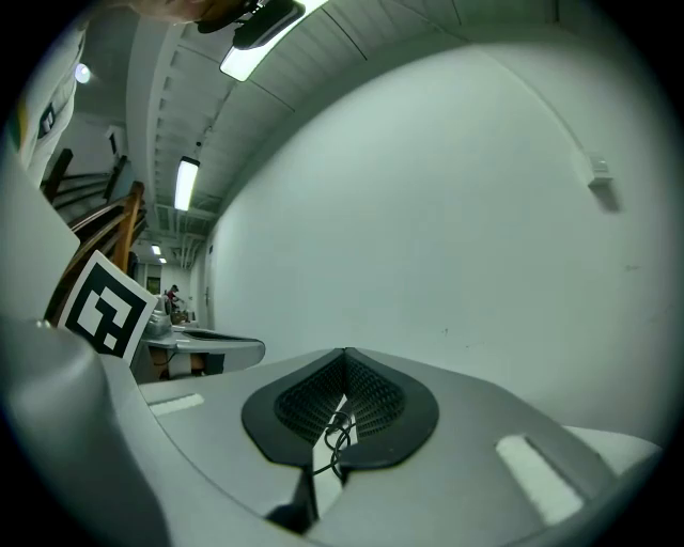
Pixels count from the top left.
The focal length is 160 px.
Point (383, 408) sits 0.069 m from the camera.
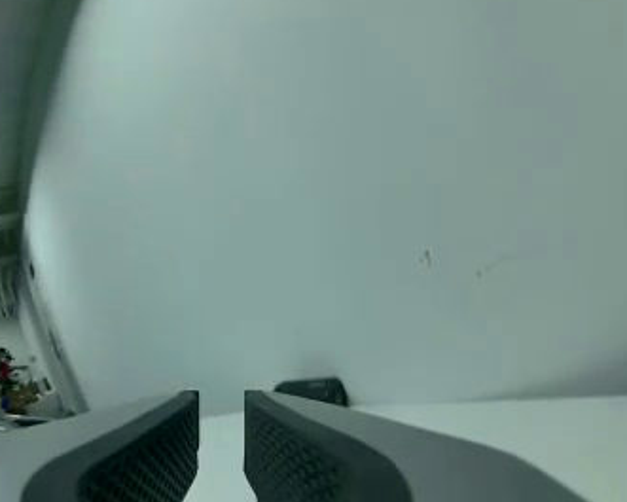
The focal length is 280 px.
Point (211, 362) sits 0.660 m from the camera.
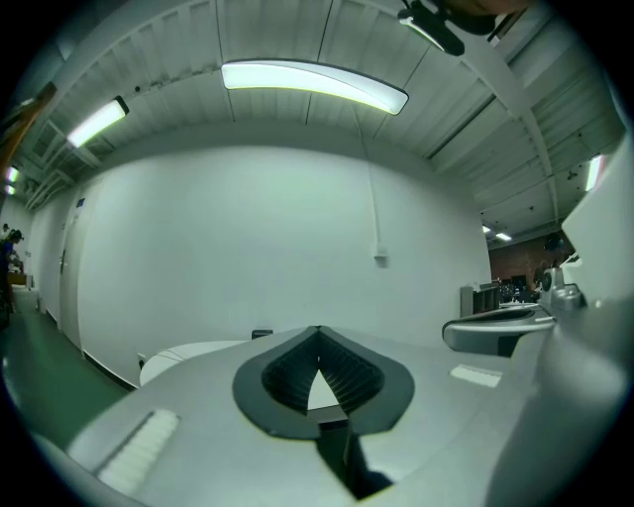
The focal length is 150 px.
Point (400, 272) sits 0.986 m from the camera.
